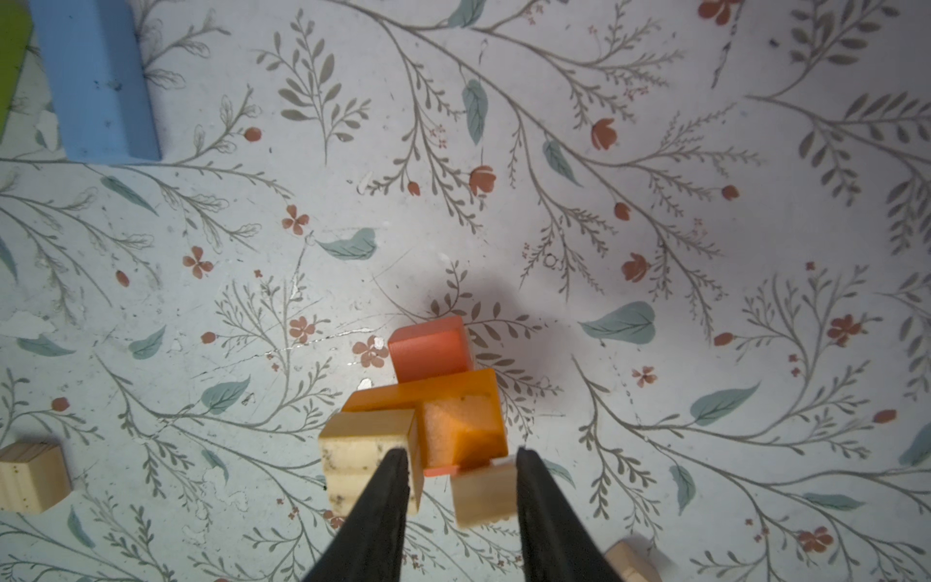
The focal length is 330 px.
how far do the fingers have to go forward to get to the orange block at x=428, y=348
(a) 4.1 cm
(b) 2.1 cm
a
What lateral offset separates the orange block at x=428, y=348 from the gripper's fingertips? Measure in centimetres.
1.2 cm to the left.
offset fingertips→the tan block at x=625, y=560, gripper frame, all three axes
(a) 8.4 cm to the left; 10.4 cm up; 2.5 cm forward
(b) 8.4 cm to the right; 10.4 cm up; 2.5 cm forward
(c) 8.4 cm to the left; 10.4 cm down; 2.5 cm forward
(d) 8.4 cm to the right; 10.4 cm down; 2.5 cm forward
d
